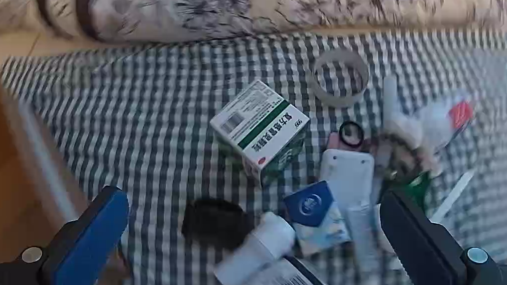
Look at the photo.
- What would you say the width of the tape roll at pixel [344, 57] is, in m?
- 0.085 metres
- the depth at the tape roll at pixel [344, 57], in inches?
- 17.5 inches
